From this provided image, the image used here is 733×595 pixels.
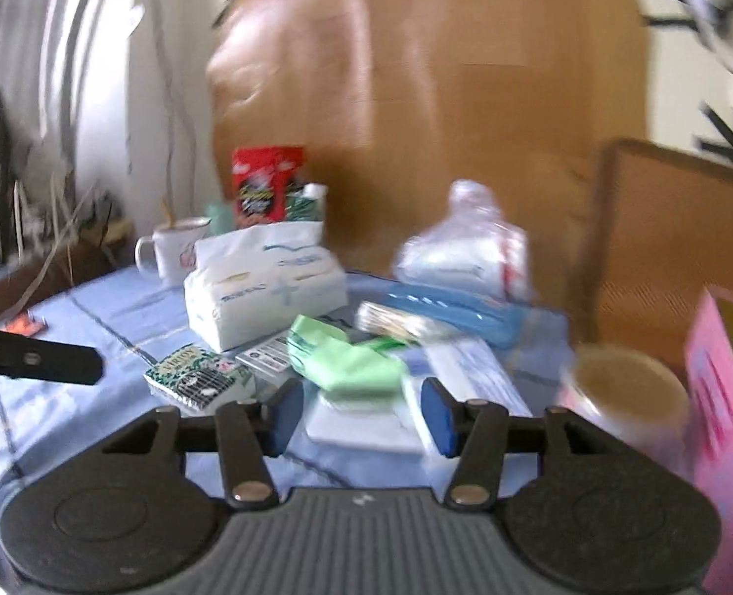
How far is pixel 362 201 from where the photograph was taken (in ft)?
1.894

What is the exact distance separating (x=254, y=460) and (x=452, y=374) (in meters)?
0.180

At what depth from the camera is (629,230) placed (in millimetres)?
361

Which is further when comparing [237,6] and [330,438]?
[237,6]

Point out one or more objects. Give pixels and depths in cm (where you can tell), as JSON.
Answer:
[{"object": "green-patterned packet", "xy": [199, 377], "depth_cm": 24.0}, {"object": "flat white packet", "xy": [365, 426], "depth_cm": 22.5}, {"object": "round tub", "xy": [627, 392], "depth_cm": 16.9}, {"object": "white tissue pack", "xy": [266, 283], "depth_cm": 34.1}, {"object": "pink box", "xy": [726, 426]}, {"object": "green soft pack", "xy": [345, 357], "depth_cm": 23.5}]

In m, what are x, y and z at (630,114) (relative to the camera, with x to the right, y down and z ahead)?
(0.346, -0.238, 0.343)

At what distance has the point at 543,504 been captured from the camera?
1.91 inches

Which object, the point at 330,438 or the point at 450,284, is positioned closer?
the point at 330,438

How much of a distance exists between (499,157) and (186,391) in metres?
0.461

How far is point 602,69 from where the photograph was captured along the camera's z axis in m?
0.337

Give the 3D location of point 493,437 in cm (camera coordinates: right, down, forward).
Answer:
(2.8, 3.1, 7.4)

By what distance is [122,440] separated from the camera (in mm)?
67

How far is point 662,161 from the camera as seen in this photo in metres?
0.326

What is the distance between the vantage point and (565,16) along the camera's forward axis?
12.84 inches

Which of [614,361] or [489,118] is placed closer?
[614,361]

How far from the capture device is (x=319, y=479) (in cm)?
19.0

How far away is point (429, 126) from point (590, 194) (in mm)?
244

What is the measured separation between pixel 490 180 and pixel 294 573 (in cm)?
51.3
